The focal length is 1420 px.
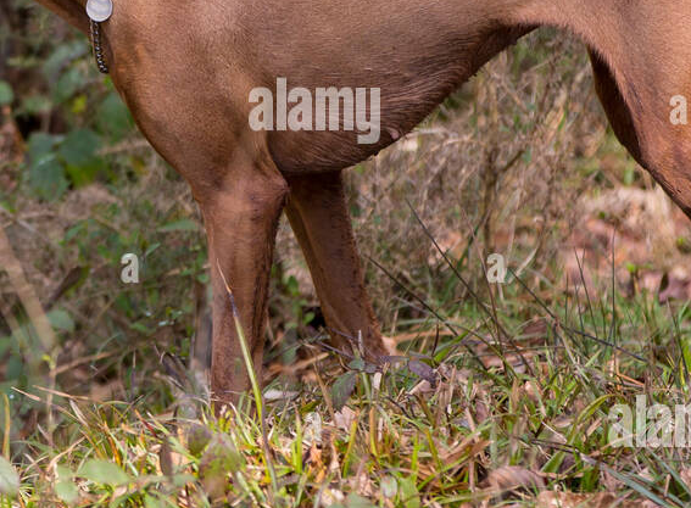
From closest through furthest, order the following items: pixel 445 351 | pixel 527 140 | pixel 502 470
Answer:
pixel 502 470, pixel 445 351, pixel 527 140

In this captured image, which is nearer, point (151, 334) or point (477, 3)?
point (477, 3)

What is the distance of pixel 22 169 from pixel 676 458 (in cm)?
314

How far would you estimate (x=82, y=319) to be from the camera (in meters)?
5.32

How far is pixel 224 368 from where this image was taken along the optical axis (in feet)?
13.1

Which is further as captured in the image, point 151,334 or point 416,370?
point 151,334

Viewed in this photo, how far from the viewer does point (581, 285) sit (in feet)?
16.6

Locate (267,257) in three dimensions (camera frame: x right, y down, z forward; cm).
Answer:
(-22, 1, 398)

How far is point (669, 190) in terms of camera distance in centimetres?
373

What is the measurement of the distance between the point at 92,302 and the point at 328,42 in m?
1.92

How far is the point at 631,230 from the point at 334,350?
244 cm

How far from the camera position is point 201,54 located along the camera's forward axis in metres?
3.87

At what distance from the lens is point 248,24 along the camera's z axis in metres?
3.88

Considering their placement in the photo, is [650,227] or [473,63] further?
[650,227]

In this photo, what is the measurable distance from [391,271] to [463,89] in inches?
36.5

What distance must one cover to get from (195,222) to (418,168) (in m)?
0.85

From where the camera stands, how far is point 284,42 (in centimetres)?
388

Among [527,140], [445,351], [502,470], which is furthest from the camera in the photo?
[527,140]

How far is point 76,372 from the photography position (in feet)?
17.6

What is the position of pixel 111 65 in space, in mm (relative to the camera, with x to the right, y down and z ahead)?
(-667, -538, 4000)

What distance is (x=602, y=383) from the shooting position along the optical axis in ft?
13.1

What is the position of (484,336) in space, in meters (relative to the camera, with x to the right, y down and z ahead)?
(0.43, 0.26, 4.43)

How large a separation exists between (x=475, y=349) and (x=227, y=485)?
127 cm
